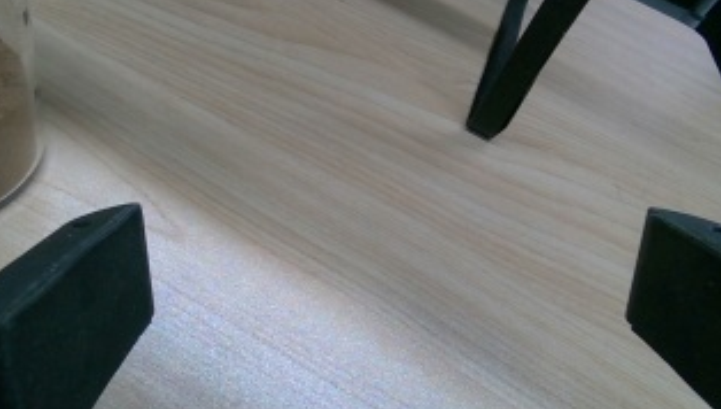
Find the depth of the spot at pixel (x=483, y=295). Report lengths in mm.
The depth of the spot at pixel (x=483, y=295) is 158mm.
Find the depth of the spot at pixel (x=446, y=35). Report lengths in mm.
The depth of the spot at pixel (x=446, y=35) is 272mm.
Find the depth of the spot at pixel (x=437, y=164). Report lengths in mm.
The depth of the spot at pixel (x=437, y=164) is 193mm.
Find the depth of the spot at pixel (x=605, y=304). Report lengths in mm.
The depth of the spot at pixel (x=605, y=304) is 174mm.
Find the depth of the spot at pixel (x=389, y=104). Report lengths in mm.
The depth of the spot at pixel (x=389, y=104) is 209mm.
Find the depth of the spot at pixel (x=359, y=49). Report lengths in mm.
The depth of the spot at pixel (x=359, y=49) is 231mm.
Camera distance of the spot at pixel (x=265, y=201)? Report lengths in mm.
The distance between the camera and the spot at pixel (x=265, y=201) comes out to 154mm.
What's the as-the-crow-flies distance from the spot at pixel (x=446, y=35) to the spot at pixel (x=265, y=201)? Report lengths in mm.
Straight-line distance, the spot at pixel (x=446, y=35) to the spot at pixel (x=265, y=201): 168mm.
